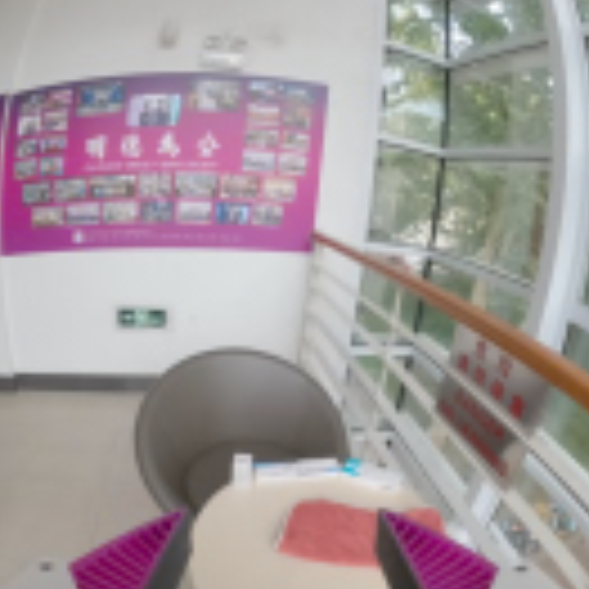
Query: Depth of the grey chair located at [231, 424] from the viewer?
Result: 1.52 m.
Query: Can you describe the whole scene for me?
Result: A gripper reaches toward a pale table holding a reddish cloth and a slim white and blue item, with a rounded grey chair behind it. A big purple display covered in photos hangs on the white wall. To the right, a railing with a wooden-looking handrail runs alongside tall windows with greenery outside.
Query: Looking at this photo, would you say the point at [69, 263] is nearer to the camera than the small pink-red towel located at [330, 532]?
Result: No.
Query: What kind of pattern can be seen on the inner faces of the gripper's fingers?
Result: They have a pattern of parallel ridges or stripes.
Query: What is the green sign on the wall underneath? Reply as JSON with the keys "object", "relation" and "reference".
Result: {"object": "green sign", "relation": "under", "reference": "large poster on the wall"}
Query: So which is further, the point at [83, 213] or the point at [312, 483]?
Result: The point at [83, 213].
